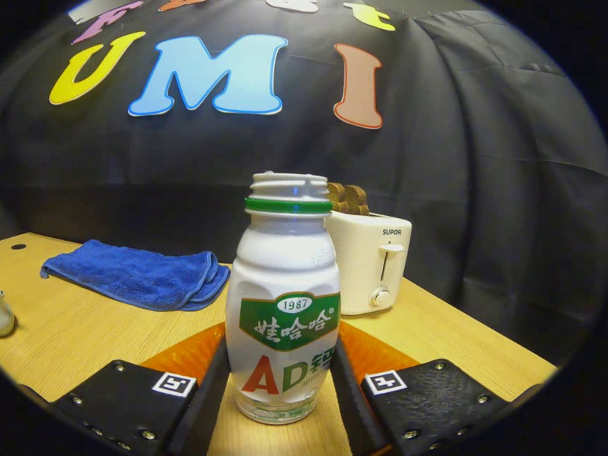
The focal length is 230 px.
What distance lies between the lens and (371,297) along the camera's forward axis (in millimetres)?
293

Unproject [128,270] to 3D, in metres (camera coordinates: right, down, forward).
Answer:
(-0.279, 0.081, 0.276)

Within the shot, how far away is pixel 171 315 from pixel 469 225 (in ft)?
2.358

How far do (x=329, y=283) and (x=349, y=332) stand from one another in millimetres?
53

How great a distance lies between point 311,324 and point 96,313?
30.0 centimetres

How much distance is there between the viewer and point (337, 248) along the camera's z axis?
0.978 feet

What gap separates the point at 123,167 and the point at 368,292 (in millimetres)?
531

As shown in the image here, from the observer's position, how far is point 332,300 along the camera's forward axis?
0.307 ft

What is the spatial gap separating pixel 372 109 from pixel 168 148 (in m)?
0.489

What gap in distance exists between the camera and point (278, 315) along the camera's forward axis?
0.268 ft

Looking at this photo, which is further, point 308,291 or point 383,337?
point 383,337

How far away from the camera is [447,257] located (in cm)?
55.5

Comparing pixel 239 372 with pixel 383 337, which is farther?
pixel 383 337

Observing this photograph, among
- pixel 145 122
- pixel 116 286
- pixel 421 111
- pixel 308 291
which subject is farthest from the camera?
pixel 421 111

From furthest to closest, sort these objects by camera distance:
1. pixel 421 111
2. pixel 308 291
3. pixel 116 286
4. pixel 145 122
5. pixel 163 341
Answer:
1. pixel 421 111
2. pixel 145 122
3. pixel 116 286
4. pixel 163 341
5. pixel 308 291

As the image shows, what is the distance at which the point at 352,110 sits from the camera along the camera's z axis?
0.467 meters

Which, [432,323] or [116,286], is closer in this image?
[116,286]

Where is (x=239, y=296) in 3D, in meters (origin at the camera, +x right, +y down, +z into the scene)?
(-0.026, 0.032, 0.087)

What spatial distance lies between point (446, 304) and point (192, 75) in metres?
0.742

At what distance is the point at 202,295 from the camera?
0.988ft

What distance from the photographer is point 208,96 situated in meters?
0.367

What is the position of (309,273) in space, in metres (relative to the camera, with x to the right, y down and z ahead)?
(0.002, 0.020, 0.086)

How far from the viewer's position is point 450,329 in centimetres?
25.9
